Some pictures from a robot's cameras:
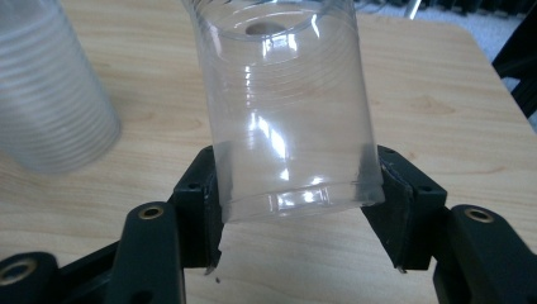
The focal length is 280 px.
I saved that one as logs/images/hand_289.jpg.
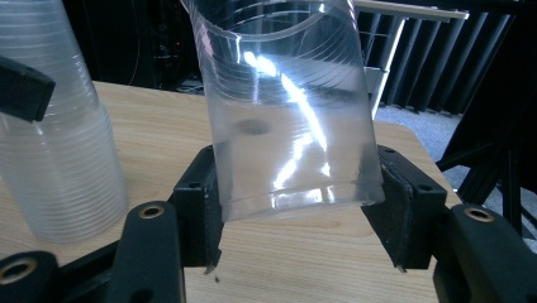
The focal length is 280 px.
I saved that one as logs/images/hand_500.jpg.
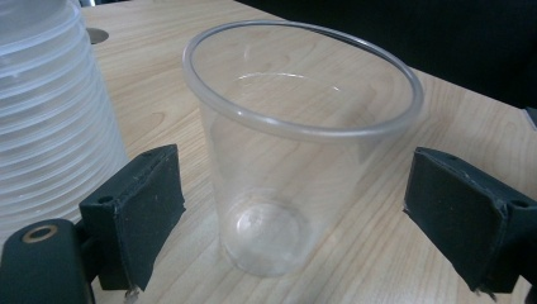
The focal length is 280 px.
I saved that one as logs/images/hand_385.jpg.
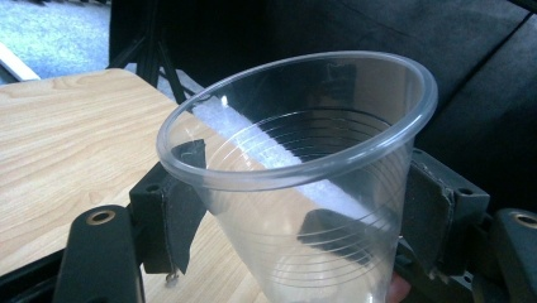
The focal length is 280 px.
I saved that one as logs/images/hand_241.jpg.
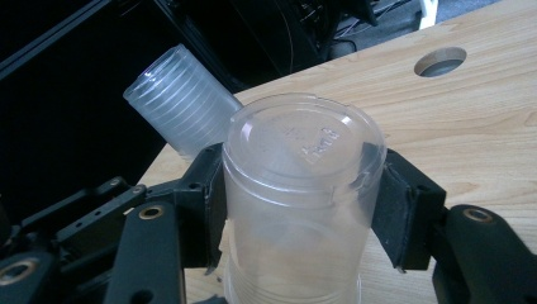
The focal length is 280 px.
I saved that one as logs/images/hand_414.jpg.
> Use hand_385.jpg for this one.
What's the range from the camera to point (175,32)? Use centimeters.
about 32.5 cm
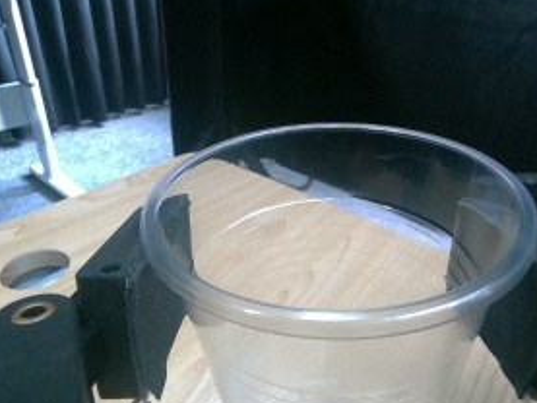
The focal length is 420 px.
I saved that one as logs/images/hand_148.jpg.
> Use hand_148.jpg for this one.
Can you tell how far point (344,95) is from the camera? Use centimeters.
about 129.1 cm
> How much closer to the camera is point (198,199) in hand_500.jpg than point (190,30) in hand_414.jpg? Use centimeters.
135.5 cm
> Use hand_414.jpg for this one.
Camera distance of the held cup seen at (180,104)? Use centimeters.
about 16.2 cm
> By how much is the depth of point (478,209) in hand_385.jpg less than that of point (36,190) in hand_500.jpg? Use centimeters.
11.2 cm
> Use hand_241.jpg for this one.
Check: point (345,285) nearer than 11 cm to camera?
yes
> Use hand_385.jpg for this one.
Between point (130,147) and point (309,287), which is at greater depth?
point (130,147)
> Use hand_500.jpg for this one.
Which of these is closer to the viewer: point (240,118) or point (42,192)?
point (240,118)
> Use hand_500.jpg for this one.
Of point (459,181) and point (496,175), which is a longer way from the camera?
point (459,181)
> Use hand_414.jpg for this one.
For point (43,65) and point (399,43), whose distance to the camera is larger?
point (43,65)
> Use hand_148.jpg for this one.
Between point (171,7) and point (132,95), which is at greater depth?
point (132,95)
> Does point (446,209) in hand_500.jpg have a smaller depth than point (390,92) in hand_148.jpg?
yes
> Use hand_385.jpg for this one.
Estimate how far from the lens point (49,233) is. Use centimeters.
about 6.0 cm
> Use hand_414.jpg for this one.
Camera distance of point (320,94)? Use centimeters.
about 40.1 cm
